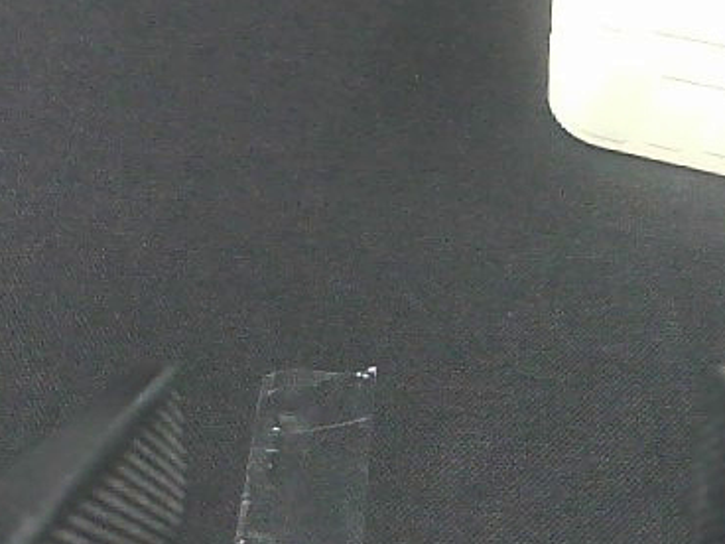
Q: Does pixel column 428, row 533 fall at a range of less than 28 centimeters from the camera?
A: No.
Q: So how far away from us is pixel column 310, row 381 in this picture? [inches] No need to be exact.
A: It's roughly 15 inches from the lens.
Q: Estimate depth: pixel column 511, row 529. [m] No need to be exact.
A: I'd say 0.35 meters.
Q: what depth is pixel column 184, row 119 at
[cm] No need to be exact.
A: I'd estimate 46 centimeters.
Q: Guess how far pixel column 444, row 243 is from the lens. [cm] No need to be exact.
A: That's 42 centimeters.
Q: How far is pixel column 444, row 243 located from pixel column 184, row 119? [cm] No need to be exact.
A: About 14 centimeters apart.
